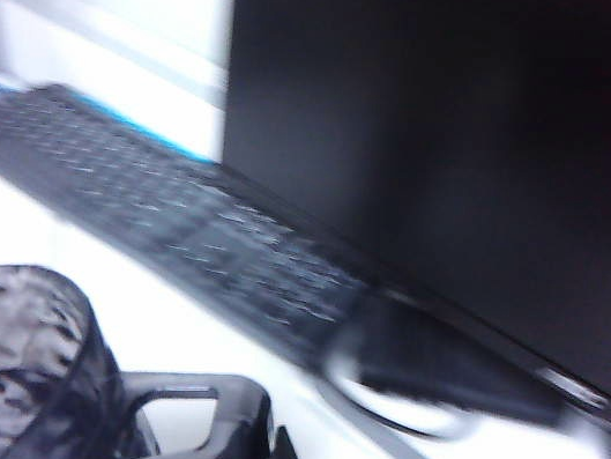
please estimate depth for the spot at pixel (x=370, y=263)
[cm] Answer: 32.7
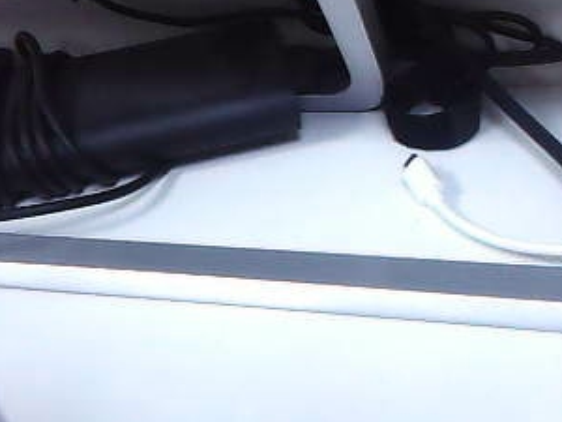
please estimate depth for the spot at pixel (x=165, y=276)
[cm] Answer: 27.0
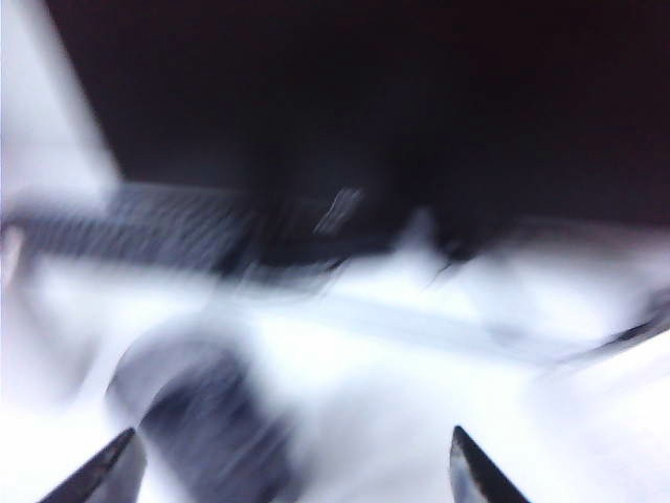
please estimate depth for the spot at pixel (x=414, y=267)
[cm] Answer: 44.7
